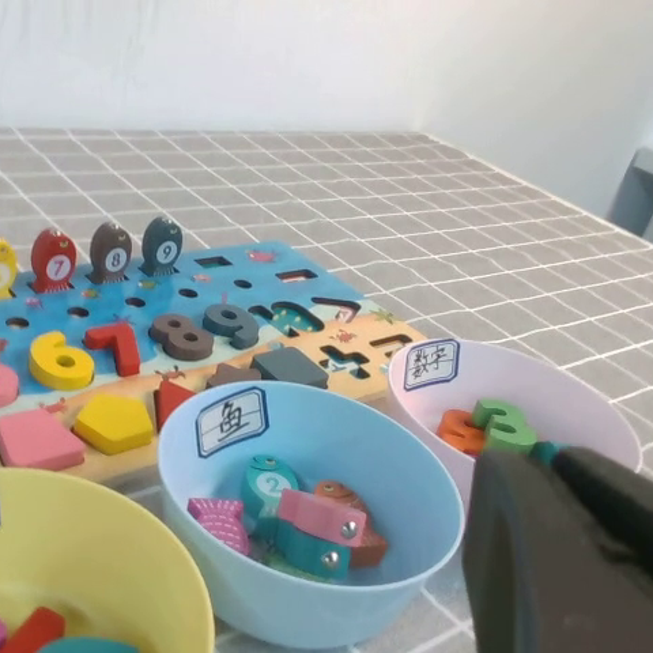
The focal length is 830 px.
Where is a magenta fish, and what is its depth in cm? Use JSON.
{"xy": [219, 516], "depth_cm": 33.6}
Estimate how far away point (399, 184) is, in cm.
82.9
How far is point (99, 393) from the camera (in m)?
0.396
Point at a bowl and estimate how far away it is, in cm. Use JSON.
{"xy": [333, 438], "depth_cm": 37.9}
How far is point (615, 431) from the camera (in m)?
0.407
